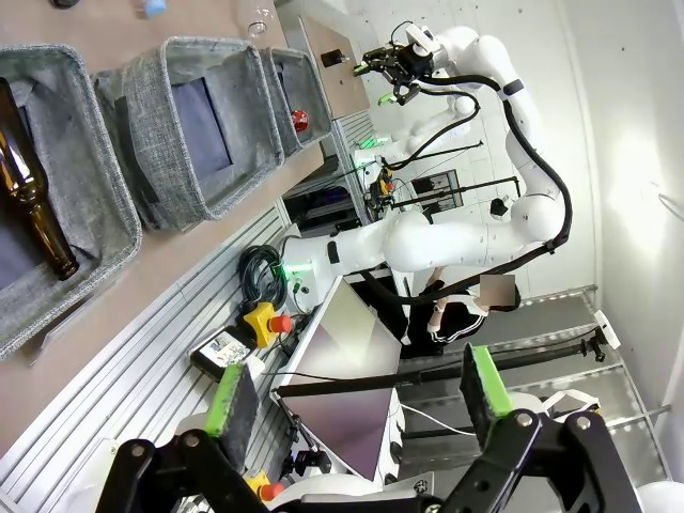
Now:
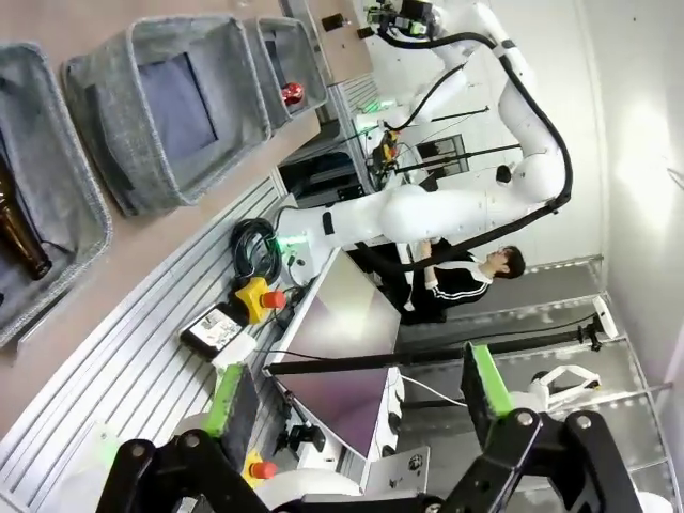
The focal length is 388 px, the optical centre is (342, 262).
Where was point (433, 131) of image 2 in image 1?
[428, 167]
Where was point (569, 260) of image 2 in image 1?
[563, 291]
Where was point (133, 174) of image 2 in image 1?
[159, 187]
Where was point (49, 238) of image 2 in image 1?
[75, 242]
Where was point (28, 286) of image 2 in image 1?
[52, 286]
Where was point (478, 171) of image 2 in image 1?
[472, 206]
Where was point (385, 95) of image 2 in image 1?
[380, 132]
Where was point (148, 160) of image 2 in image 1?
[175, 173]
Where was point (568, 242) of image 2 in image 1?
[562, 273]
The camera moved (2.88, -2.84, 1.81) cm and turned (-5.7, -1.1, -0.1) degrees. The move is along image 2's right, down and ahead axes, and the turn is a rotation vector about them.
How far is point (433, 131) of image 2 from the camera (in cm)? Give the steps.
In image 1: (428, 167)
Lens distortion: too large to triangulate
Depth ≈ 285.4 cm
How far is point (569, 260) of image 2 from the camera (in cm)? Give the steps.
In image 1: (563, 291)
Lens distortion: too large to triangulate
Depth ≈ 342.4 cm
